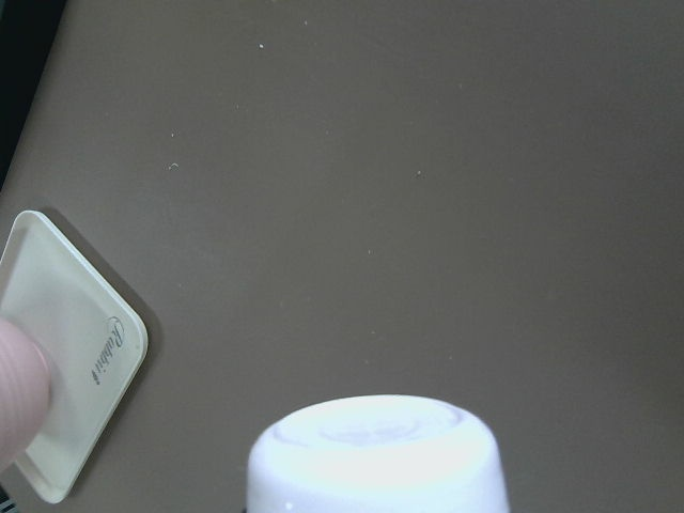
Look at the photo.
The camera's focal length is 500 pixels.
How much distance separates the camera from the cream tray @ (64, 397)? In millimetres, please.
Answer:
About 567 mm.
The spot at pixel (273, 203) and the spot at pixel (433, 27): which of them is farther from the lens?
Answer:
The spot at pixel (273, 203) lies farther out.
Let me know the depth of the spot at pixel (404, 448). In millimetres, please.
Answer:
153 mm from the camera.
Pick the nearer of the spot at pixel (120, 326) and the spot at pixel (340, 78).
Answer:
The spot at pixel (340, 78) is closer to the camera.
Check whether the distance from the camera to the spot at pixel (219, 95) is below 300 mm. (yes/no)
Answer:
no
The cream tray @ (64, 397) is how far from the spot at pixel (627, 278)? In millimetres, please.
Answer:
That's roughly 577 mm.
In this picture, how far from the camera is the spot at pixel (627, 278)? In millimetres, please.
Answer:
Its depth is about 309 mm.
